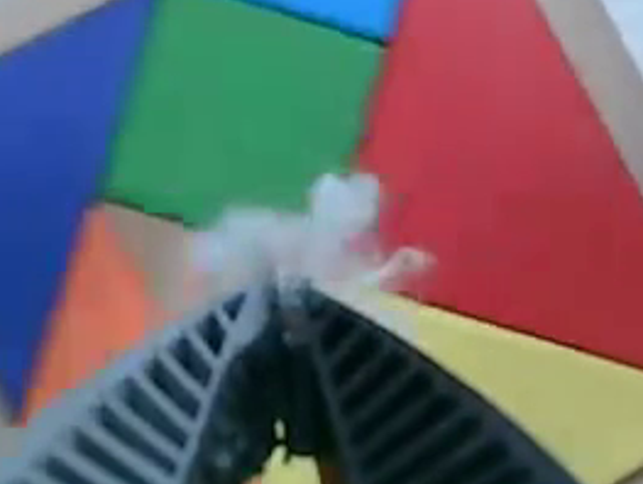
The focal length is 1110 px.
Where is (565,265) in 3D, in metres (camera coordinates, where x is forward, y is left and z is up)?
(0.169, -0.037, -0.003)

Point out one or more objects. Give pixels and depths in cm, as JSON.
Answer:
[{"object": "tray", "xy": [609, 91], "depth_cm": 16.8}]

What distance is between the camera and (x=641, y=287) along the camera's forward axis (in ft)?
0.56

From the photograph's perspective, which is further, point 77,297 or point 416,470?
point 77,297

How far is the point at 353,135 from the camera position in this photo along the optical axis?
163 mm

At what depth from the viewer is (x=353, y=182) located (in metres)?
0.16

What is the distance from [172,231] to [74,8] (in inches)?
1.37

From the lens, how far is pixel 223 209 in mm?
161

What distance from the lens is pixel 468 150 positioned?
166mm

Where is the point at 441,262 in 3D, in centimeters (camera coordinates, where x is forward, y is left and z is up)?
(16.7, -1.8, -0.3)

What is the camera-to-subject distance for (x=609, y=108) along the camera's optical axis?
0.17m

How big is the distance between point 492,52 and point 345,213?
0.107 feet

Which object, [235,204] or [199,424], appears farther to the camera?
[235,204]

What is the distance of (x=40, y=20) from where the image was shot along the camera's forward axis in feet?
0.51

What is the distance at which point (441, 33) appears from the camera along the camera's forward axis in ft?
0.54

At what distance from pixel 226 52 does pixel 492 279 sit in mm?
52
